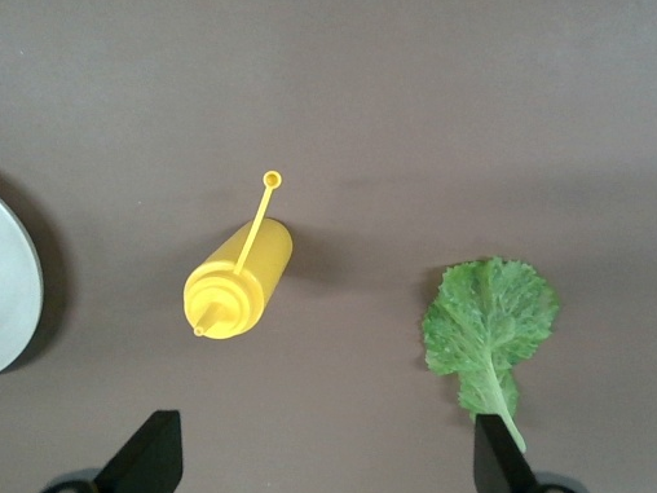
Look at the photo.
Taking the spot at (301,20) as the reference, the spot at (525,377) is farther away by 6.4 cm.
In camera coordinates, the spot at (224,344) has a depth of 45.8 cm.
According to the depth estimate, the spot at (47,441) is 49.1 cm from the camera.
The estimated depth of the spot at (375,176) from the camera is 41.4 cm.
